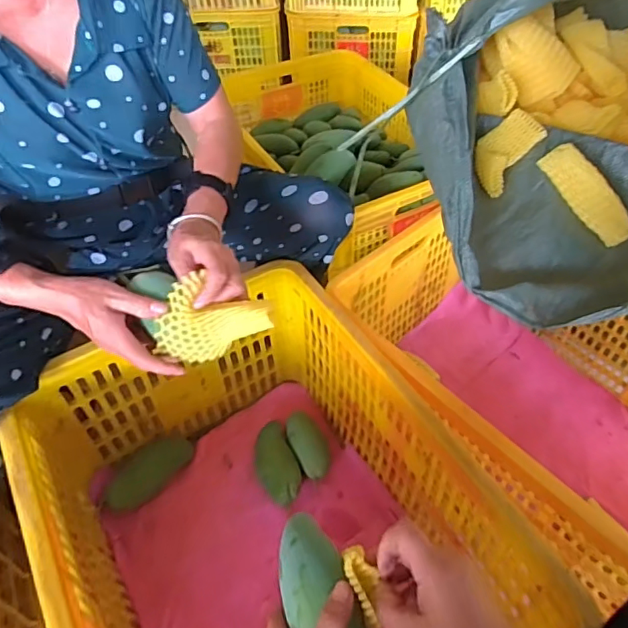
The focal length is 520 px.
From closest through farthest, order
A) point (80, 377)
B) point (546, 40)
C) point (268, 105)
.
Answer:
1. point (546, 40)
2. point (80, 377)
3. point (268, 105)

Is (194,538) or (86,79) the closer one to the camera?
(86,79)

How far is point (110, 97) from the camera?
665mm

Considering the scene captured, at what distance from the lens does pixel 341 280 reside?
2.645ft

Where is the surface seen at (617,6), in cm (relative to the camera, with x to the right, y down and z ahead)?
(47.2, -47.7, 71.7)

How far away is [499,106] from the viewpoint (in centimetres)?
61.6

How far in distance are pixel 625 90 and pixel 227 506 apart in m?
0.878

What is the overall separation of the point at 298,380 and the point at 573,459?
516 mm

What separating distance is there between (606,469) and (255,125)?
3.646 feet

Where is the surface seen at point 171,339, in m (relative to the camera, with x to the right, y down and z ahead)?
(-0.143, 0.022, 0.565)

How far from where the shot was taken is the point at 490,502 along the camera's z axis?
577 mm

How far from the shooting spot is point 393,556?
0.412 metres

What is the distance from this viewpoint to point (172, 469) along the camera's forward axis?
0.921 meters

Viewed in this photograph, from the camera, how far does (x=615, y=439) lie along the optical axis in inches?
36.98

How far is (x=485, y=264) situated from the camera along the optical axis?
21.87 inches

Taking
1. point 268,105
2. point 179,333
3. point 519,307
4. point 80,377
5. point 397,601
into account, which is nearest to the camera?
point 397,601

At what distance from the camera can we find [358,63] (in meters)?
1.322

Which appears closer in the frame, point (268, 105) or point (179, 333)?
point (179, 333)

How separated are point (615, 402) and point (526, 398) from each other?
16.6cm

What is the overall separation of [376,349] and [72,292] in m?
0.365

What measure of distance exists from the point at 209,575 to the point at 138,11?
79.3 centimetres

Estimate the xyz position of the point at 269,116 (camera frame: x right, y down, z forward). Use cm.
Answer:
(-11.5, -53.2, 136.9)

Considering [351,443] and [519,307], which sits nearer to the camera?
[519,307]
